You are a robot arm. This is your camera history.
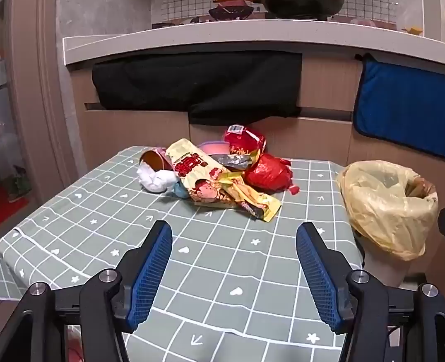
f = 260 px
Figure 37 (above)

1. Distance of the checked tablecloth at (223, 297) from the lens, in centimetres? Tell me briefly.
Depth: 28.2 centimeters.
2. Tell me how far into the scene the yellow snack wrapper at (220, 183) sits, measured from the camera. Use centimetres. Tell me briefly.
The depth is 44.2 centimeters.
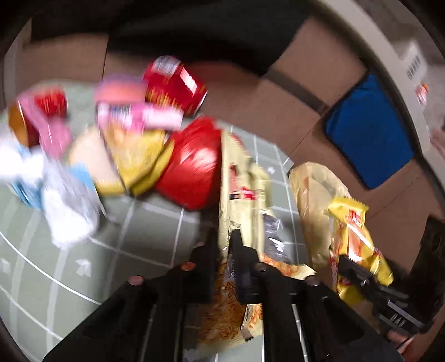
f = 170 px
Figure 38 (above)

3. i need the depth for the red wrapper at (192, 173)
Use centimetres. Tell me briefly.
13.5 centimeters from the camera.
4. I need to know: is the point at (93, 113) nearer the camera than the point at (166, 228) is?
No.
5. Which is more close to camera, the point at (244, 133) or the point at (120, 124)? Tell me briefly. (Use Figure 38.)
The point at (120, 124), by the look of it.
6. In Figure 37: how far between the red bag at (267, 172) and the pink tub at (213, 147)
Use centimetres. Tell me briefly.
Best guess: 15.3 centimeters.
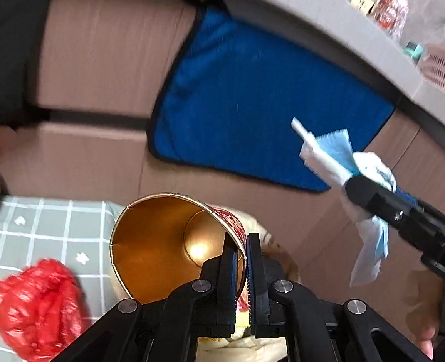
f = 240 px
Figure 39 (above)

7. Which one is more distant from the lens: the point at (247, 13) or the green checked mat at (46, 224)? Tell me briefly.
The green checked mat at (46, 224) is more distant.
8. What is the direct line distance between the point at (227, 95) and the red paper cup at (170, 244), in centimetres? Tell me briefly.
Roughly 17.1 centimeters.
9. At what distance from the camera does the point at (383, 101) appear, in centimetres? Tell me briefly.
Looks like 31.8 centimeters.
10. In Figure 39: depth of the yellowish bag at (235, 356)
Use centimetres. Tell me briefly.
That's 18.5 centimeters.
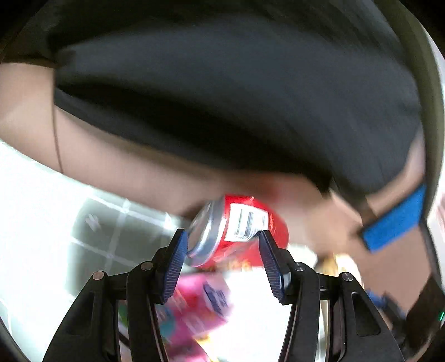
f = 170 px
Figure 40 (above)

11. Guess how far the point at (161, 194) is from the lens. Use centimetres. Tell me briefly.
Approximately 14.4 centimeters.
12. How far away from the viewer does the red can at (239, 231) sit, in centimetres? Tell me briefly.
The depth is 10.9 centimeters.
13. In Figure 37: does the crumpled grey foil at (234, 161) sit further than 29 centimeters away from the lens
Yes.
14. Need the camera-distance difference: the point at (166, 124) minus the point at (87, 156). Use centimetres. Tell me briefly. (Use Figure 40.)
-3.1 centimeters, approximately.
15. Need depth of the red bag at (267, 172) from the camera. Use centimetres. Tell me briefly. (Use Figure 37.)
It's 46.9 centimeters away.
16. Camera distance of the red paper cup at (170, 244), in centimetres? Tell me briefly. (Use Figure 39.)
Approximately 14.0 centimeters.
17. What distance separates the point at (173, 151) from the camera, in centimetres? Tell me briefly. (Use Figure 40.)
Around 9.7 centimeters.
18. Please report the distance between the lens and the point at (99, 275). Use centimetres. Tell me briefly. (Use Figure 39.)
Somewhere near 22.4 centimeters.
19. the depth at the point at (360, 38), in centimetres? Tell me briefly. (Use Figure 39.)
21.0 centimeters, roughly.
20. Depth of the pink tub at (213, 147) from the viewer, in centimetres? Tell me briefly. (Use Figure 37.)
Its depth is about 56.6 centimeters.
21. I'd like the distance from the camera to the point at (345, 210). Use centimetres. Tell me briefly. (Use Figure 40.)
I'd estimate 16.3 centimeters.
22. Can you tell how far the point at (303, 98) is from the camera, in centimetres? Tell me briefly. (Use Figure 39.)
Maybe 27.3 centimeters.
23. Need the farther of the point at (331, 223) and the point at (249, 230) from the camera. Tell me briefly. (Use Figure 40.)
It's the point at (331, 223).
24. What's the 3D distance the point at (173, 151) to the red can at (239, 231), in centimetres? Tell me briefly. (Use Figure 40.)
Roughly 6.5 centimeters.
